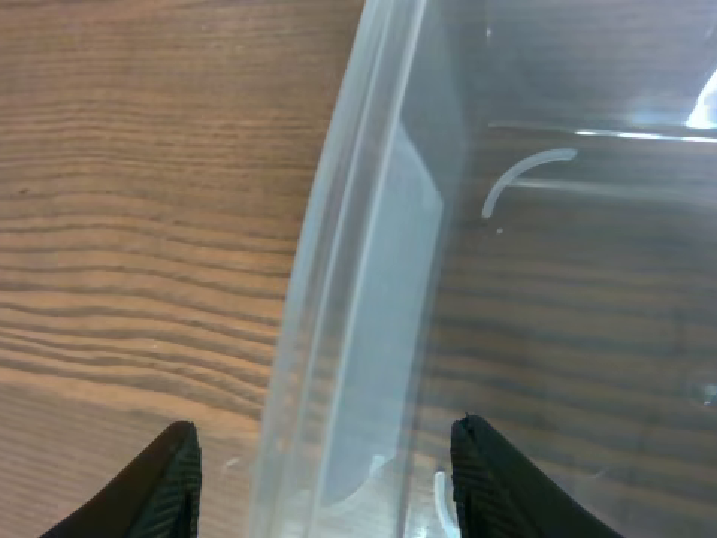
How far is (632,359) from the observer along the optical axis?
0.526ft

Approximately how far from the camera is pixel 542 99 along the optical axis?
0.601ft

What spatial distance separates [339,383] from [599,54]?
0.511 ft

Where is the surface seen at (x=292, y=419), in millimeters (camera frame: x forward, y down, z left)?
(182, 57, 25)

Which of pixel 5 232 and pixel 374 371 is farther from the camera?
pixel 5 232

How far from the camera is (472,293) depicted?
0.177 meters

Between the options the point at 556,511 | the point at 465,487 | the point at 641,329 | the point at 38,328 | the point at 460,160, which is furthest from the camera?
the point at 38,328

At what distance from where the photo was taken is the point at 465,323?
0.175 metres

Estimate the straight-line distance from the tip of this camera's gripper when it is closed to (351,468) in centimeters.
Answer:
8.8

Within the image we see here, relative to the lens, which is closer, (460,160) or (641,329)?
(641,329)

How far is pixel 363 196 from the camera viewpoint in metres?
0.189

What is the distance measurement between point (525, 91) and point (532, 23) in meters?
0.030

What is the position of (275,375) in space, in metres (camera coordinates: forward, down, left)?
(0.189, 0.042, 0.032)

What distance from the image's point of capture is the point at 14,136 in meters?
0.247

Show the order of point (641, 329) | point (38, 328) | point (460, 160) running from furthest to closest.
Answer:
point (38, 328) > point (460, 160) > point (641, 329)

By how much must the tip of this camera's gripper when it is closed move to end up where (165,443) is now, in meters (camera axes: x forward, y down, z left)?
(-0.014, -0.004, 0.030)

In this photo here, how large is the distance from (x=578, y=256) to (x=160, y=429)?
0.576ft

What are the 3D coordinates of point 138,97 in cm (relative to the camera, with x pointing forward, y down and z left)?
(23.1, -8.2, 10.6)

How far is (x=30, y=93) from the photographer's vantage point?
0.816ft

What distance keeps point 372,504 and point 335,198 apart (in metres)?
0.115

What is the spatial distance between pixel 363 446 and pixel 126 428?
103 millimetres

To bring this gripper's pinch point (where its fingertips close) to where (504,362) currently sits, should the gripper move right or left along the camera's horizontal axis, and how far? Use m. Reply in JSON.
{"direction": "right", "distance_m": 0.054}

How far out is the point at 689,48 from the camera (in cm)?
17.3

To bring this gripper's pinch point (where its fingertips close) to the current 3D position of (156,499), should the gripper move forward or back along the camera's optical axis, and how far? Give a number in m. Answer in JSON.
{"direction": "back", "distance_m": 0.025}

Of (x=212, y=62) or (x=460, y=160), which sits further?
(x=212, y=62)

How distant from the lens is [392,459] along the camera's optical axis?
172mm

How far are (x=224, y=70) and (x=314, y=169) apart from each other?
2.72 inches
